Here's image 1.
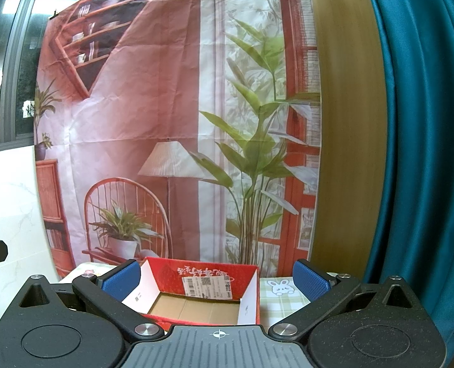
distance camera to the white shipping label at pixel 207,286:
0.596 m.
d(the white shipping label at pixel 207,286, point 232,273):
0.081 m.
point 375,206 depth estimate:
0.726 m.
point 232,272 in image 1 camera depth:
0.583 m.
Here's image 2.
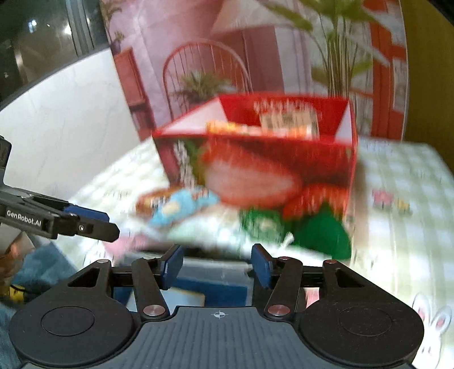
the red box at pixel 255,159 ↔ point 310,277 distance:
0.203 m.
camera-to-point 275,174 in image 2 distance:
0.263 m.
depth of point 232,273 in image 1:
0.583 m.
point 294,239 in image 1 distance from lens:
0.777 m.
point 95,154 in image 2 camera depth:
1.144 m.
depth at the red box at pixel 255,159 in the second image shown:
0.265 m.
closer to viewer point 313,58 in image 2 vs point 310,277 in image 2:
Point 310,277 in image 2.
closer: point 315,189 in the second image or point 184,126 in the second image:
Point 315,189 in the second image.
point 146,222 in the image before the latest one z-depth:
0.854 m.
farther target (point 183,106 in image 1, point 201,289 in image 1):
Point 183,106 in image 1.
